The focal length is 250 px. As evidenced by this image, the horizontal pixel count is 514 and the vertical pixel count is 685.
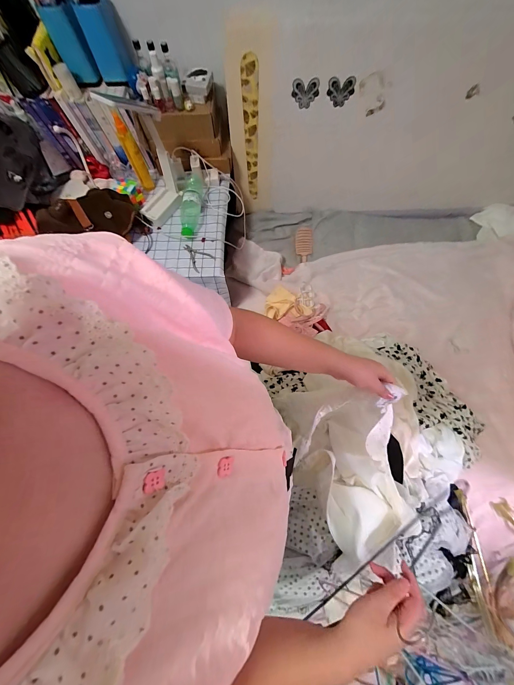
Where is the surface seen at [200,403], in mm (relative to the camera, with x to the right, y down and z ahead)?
(-49, 52, 216)

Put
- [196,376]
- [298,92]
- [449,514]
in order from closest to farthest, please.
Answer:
1. [196,376]
2. [449,514]
3. [298,92]

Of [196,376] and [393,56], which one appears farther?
[393,56]

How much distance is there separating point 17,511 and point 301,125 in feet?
3.678

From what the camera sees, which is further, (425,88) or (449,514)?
(425,88)

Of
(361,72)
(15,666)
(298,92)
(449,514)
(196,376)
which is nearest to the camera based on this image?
(15,666)

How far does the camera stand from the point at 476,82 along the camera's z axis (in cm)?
72.9

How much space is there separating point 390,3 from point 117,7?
0.731 m

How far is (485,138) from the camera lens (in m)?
0.858

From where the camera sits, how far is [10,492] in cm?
13.1

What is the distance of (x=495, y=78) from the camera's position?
722mm

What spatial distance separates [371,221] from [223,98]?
736mm

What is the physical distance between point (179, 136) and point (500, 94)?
97.8 cm

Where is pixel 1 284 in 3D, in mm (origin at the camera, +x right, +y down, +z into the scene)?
(-144, -33, 142)

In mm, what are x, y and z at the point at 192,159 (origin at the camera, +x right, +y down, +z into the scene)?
(-207, -588, 809)

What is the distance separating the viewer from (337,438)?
0.607 metres

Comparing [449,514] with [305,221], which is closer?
[449,514]

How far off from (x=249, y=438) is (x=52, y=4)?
1071 mm

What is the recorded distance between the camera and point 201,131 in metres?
0.783

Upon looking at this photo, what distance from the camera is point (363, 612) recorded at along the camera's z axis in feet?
1.004

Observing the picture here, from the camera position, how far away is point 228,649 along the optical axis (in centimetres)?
18.4

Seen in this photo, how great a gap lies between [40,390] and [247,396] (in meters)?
0.163

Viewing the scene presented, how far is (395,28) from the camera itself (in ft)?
2.478
